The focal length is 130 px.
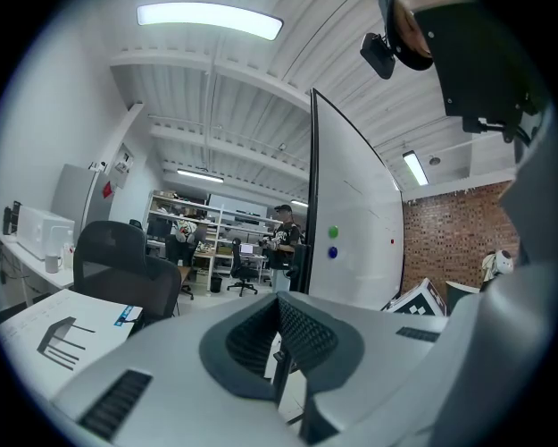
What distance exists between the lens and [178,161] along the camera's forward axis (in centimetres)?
319.3

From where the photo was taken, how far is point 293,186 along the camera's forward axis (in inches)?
169.52

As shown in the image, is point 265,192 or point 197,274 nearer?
point 197,274

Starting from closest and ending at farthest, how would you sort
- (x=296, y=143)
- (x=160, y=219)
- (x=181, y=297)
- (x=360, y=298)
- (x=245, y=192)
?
(x=360, y=298), (x=181, y=297), (x=296, y=143), (x=160, y=219), (x=245, y=192)

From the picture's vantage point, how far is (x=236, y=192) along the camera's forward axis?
426.8 cm

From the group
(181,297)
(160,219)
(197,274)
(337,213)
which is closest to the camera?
(337,213)

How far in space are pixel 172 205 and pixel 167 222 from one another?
0.569 m

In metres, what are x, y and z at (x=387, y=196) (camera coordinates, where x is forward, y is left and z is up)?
(0.702, -0.679, 0.171)

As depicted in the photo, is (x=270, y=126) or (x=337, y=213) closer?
(x=337, y=213)

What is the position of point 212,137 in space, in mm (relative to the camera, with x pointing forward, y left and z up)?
(2314, 1340, 1760)

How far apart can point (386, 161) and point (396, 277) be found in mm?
2788

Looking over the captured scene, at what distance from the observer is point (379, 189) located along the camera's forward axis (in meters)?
0.614

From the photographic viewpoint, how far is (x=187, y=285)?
2.224 metres

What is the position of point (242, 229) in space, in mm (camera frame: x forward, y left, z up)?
(4328, 1201, -190)

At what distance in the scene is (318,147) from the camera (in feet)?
1.132

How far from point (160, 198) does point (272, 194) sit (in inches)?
137.13

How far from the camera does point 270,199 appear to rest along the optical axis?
468.5cm

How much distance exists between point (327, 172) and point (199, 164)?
4.216 m

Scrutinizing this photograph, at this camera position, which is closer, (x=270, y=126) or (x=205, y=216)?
(x=270, y=126)

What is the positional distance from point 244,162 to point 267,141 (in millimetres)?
1012

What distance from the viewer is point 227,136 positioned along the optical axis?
2.302 meters

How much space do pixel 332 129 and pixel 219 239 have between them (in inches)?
159.26

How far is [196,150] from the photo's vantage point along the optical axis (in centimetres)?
275.7
